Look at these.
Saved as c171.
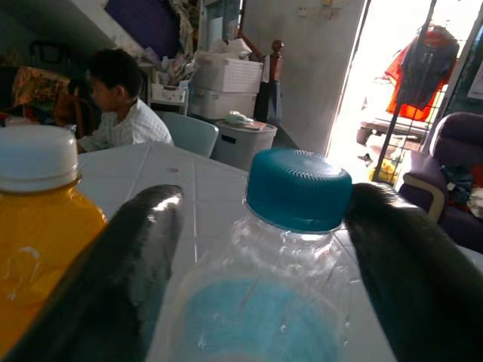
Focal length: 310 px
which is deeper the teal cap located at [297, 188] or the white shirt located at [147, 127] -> the white shirt
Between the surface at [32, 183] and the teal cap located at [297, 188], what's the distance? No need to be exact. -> about 11 cm
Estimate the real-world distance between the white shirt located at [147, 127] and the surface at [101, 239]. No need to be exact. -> about 120 cm
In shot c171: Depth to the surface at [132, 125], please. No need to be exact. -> about 117 cm
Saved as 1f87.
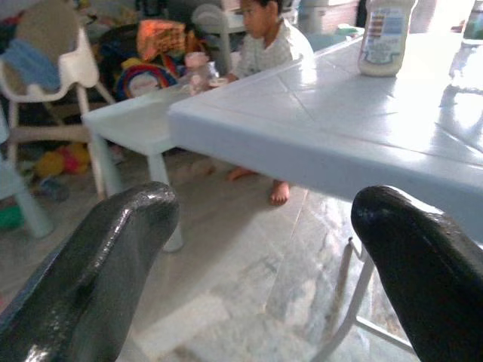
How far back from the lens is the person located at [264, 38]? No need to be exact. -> about 133 cm
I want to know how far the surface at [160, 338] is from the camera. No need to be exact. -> about 90 cm
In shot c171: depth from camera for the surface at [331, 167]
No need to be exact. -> about 9 cm
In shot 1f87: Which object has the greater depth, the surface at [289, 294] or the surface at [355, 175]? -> the surface at [289, 294]
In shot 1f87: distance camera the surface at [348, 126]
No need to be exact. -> about 28 cm
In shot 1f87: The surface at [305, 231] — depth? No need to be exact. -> about 124 cm
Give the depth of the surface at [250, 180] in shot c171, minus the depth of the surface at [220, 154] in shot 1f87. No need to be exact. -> -23 cm
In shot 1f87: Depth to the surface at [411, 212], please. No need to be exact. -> about 8 cm
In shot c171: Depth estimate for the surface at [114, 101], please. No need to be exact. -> about 118 cm
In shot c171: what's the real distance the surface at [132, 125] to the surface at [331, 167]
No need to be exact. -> about 119 cm
